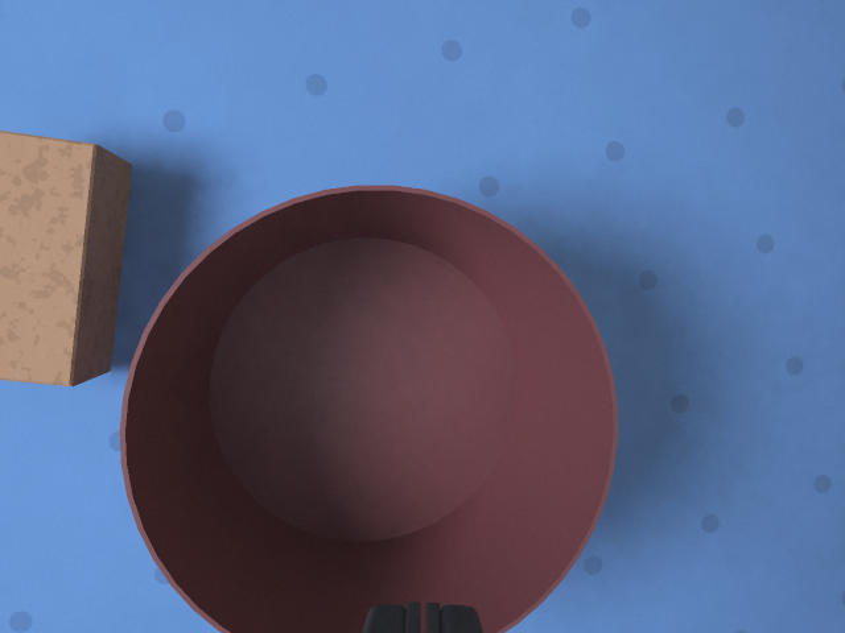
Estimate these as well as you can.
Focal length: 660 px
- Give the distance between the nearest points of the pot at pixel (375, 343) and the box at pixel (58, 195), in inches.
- 1 inch
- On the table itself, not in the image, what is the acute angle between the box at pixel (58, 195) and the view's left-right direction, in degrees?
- 83 degrees
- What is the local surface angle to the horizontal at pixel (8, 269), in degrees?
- 0 degrees
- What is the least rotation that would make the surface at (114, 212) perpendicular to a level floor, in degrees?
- 0 degrees
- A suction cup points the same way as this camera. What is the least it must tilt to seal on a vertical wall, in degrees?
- 82 degrees
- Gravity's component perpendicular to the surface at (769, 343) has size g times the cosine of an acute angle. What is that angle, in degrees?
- 0 degrees
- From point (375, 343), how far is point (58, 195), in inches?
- 4 inches
